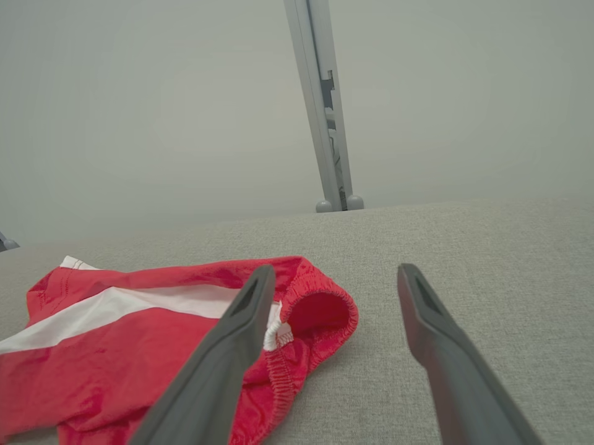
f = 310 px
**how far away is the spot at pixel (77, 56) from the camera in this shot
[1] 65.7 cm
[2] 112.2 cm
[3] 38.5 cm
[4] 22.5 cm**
[1]

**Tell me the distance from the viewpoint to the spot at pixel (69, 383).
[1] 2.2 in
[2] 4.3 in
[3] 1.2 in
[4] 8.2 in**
[4]

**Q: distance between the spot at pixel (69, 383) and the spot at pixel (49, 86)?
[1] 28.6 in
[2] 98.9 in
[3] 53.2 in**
[1]

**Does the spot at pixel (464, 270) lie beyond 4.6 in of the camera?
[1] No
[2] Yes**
[2]

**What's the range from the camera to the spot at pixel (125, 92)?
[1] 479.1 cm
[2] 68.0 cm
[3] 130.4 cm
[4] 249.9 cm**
[2]

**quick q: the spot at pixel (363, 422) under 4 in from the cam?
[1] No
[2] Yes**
[1]

